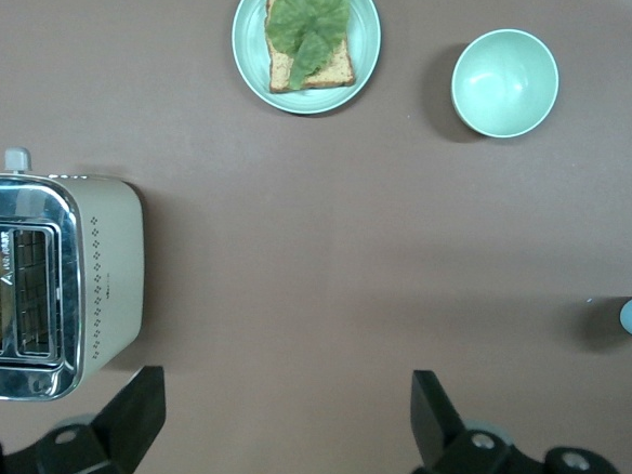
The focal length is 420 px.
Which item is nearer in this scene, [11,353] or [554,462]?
[554,462]

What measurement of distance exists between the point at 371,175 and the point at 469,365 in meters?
0.321

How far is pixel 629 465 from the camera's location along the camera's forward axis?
2.119ft

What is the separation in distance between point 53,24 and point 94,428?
0.664 metres

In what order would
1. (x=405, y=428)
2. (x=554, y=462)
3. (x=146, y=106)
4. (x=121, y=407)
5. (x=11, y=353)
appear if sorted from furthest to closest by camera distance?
(x=405, y=428) > (x=146, y=106) > (x=11, y=353) > (x=121, y=407) > (x=554, y=462)

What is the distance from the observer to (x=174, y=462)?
0.662 meters

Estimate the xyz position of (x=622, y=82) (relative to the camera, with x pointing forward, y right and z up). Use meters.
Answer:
(0.578, 0.427, 0.215)

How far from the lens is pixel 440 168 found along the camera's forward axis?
0.598 metres

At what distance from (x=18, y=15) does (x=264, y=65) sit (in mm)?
356

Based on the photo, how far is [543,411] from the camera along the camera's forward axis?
638 mm

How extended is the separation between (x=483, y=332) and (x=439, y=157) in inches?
10.56

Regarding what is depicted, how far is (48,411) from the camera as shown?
25.78 inches

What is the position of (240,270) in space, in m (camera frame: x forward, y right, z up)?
(0.623, -0.111, -0.049)

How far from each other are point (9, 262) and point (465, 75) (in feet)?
1.962

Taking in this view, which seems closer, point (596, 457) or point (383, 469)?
point (596, 457)

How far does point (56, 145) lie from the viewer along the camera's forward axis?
605mm

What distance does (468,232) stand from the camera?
608 mm

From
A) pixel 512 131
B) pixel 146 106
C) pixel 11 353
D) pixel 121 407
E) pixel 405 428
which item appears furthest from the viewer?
pixel 405 428

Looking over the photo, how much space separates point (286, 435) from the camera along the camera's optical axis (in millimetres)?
652

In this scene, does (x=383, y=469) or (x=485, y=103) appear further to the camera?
(x=383, y=469)

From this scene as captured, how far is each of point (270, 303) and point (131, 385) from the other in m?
0.498

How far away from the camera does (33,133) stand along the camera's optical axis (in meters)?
0.604

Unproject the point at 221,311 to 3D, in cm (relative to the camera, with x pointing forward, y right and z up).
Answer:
(63.1, -14.2, -11.1)
